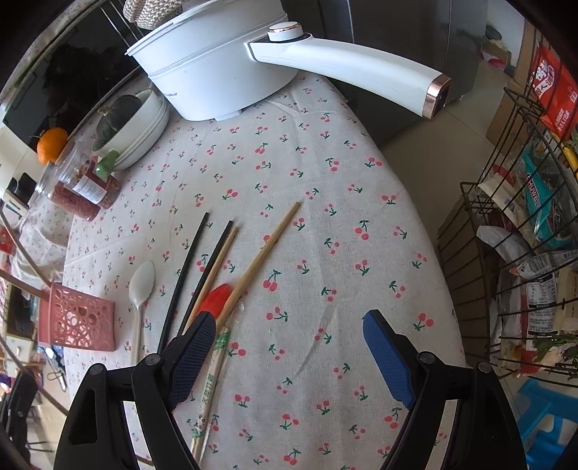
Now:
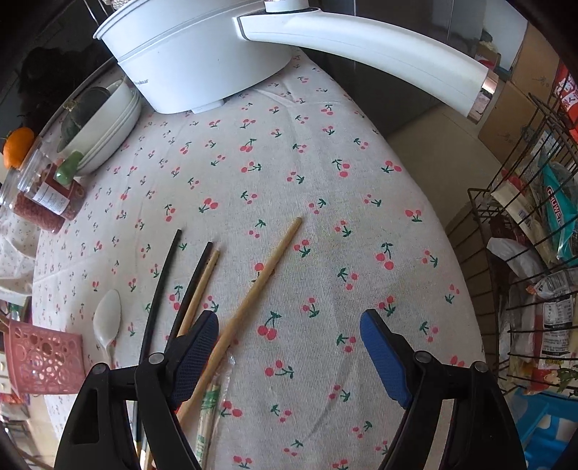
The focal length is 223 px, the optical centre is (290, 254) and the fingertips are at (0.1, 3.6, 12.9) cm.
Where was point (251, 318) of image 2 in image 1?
[258, 274]
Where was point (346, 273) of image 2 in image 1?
[331, 242]
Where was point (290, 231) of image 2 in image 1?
[290, 212]
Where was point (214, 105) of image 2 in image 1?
[233, 114]
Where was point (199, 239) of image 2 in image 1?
[223, 219]
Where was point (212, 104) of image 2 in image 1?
[232, 113]
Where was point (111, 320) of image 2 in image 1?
[144, 285]
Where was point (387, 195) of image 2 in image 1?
[367, 185]
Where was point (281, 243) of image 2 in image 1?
[283, 221]
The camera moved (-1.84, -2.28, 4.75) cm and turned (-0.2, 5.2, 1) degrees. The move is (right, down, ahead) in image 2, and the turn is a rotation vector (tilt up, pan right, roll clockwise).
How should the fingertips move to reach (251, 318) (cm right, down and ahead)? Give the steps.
Same point in image 1: (258, 274)
Lens distortion: small
With the camera's turn undone = (258, 274) rotated by (0.2, -5.2, -1) degrees = (237, 274)
Parallax in y = 274 − 318 = -44 px
Pixels from centre = 274 − 254 = 20 px
Depth = (focal length × move down − pixels from centre × move ahead) ÷ parallax = (223 × (-2.28) − 20 × 4.75) ÷ (-44) = (-508.44 − 95) ÷ (-44) = -603.44 ÷ (-44) = 13.7 cm
Right of the camera ≈ -2.5 cm
Down from the camera ≈ 4.1 cm
From the fingertips = (right, down, depth) − fingertips = (-2.5, 4.1, 13.7) − (0.1, 3.6, 12.9) = (-2.6, 0.5, 0.8) cm
If I closed now, would that point be between the fingertips? maybe
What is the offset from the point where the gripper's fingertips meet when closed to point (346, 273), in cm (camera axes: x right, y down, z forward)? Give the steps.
Same point in image 1: (331, 242)
Lens distortion: small
With the camera's turn undone = (331, 242) rotated by (0.2, -5.2, -1) degrees = (310, 241)
Parallax in x = 310 − 346 = -36 px
Pixels from centre = 310 − 290 = 20 px
Depth = (focal length × move right − pixels from centre × move ahead) ÷ parallax = (223 × (-1.84) − 20 × 4.75) ÷ (-36) = (-410.32 − 95) ÷ (-36) = -505.32 ÷ (-36) = 14.0 cm
Right of the camera = (x − centre x) × depth ÷ focal length = (346 − 290) × 14.0 ÷ 223 = 3.5 cm
Down from the camera = (y − centre y) × depth ÷ focal length = (273 − 254) × 14.0 ÷ 223 = 1.2 cm
From the fingertips = (right, down, depth) − fingertips = (3.5, 1.2, 14.0) − (0.1, 3.6, 12.9) = (3.4, -2.4, 1.1) cm
If I closed now, would that point be between the fingertips? no
